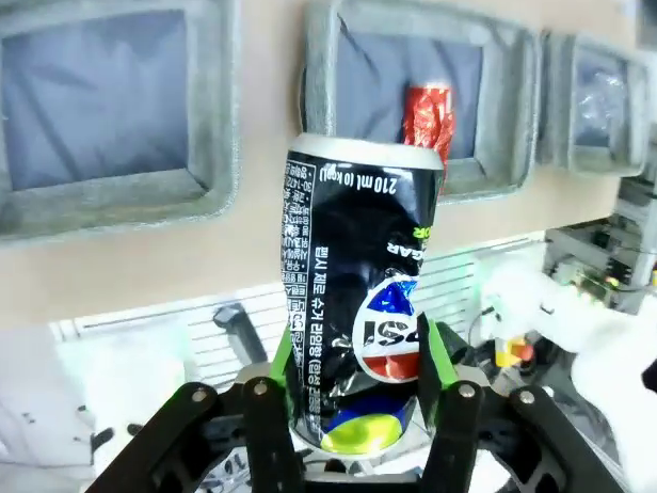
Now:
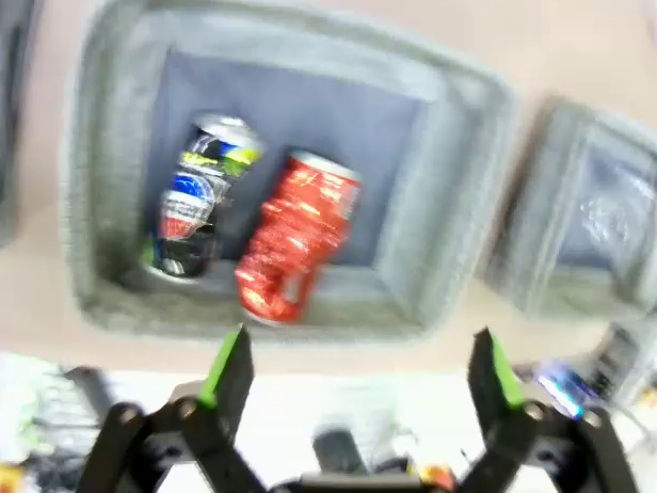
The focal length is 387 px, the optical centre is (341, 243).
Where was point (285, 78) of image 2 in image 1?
[412, 42]
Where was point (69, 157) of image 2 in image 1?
[332, 91]
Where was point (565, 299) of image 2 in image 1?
[585, 167]
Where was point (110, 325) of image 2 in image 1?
hidden
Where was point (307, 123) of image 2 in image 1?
[427, 68]
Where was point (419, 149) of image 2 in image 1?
[487, 77]
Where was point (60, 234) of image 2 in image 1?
[269, 168]
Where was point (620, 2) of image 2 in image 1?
out of view
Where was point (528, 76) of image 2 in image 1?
[533, 22]
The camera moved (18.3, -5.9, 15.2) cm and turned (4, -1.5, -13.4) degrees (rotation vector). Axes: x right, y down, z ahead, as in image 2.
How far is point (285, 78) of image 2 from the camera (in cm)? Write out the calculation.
Same point in image 1: (412, 42)
Lens distortion: too large to triangulate
Depth by eye ≈ 26.2 cm
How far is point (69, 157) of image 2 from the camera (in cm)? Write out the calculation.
Same point in image 1: (332, 91)
Lens distortion: too large to triangulate
Depth by eye ≈ 17.8 cm
